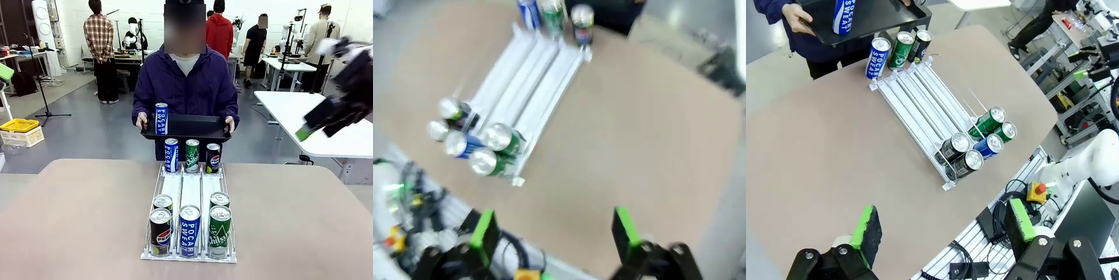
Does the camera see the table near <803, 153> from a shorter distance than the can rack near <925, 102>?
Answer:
yes
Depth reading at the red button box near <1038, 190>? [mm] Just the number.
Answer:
847
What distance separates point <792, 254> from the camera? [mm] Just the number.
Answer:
421
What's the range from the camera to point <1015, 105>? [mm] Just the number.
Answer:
886
